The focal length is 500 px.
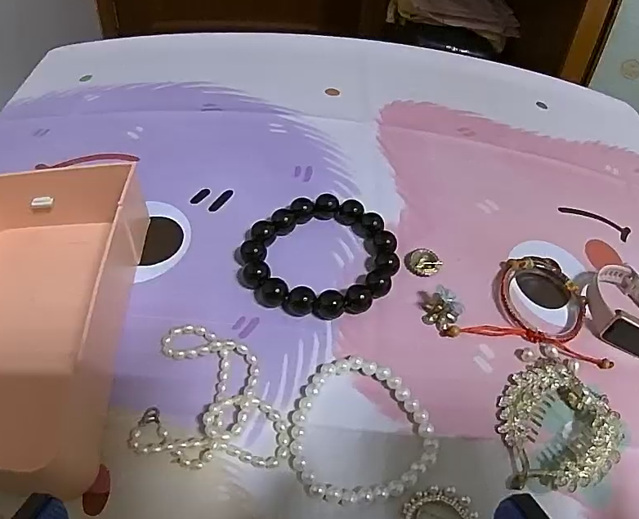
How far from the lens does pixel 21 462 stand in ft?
0.641

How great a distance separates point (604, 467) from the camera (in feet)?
0.724

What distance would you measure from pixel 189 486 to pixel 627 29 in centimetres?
105.4

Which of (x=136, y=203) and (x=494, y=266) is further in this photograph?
(x=494, y=266)

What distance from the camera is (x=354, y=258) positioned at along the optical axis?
29.6 cm

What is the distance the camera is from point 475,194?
347 millimetres

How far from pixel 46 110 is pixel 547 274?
417 millimetres

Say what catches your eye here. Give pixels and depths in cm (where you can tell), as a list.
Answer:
- pearl bracelet (364, 432)
- pearl necklace (212, 408)
- red cord bracelet (531, 310)
- crescent hairpin (441, 518): 20.2 cm
- flower brooch (441, 307): 27.4 cm
- empty pink box (7, 334): 24.0 cm

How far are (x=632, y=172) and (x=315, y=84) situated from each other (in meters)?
0.302

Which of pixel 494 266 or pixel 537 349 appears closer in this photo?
pixel 537 349

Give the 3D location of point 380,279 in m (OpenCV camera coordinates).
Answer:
(0.033, 0.010, 0.273)

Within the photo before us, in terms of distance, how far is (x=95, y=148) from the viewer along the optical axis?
0.350 meters

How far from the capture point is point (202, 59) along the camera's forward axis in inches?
17.45

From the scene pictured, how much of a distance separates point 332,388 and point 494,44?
116.4 cm

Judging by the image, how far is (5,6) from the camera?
0.937m

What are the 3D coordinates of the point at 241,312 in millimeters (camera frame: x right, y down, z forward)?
(-41, 28, 265)

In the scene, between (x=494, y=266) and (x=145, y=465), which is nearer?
(x=145, y=465)

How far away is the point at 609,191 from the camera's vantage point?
379mm
